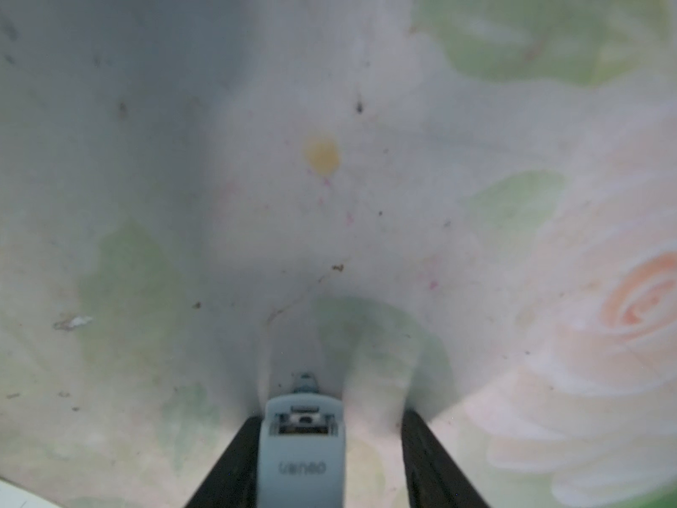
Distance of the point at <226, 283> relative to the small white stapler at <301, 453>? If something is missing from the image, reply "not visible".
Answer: 44mm
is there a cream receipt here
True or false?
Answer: false
